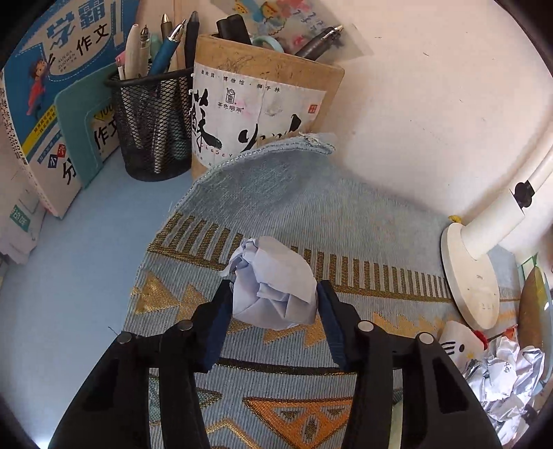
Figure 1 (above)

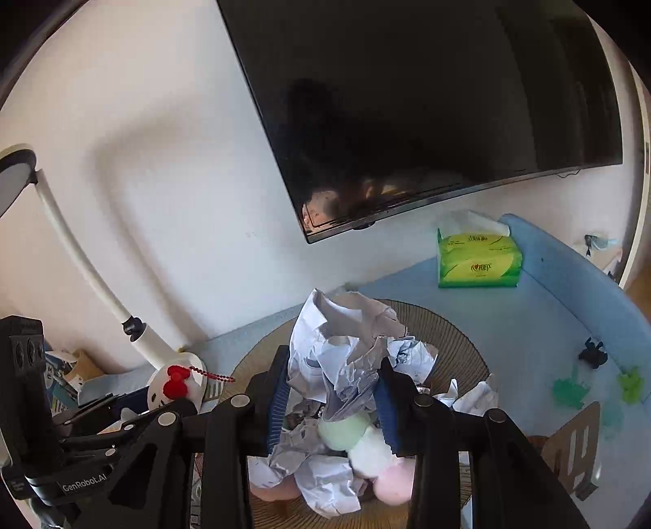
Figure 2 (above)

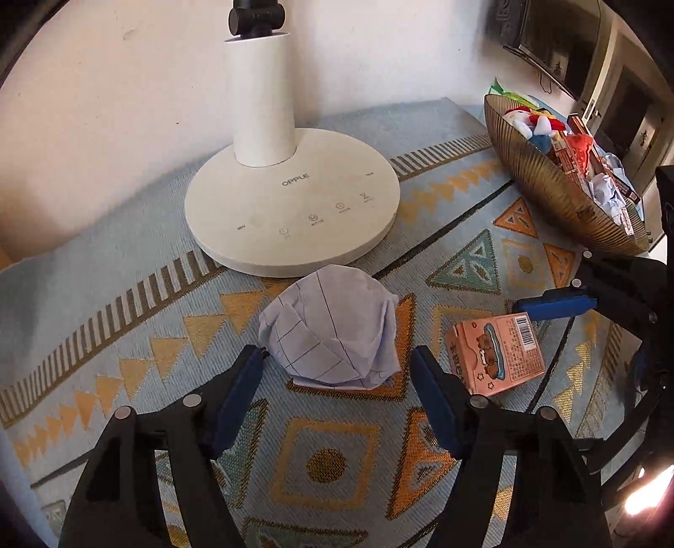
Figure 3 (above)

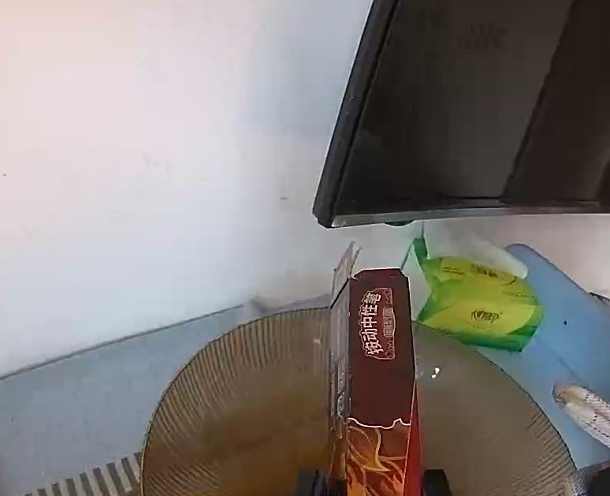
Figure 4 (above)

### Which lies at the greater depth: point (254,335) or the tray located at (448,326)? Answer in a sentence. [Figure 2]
It would be point (254,335).

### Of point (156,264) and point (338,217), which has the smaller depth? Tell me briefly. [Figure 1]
Point (156,264), I think.

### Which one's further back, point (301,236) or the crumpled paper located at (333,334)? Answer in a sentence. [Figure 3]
Point (301,236) is farther.

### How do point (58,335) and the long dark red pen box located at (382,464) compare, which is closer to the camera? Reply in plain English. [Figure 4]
The long dark red pen box located at (382,464), it seems.

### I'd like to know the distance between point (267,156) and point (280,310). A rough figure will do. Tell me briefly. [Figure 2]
roughly 26 centimetres

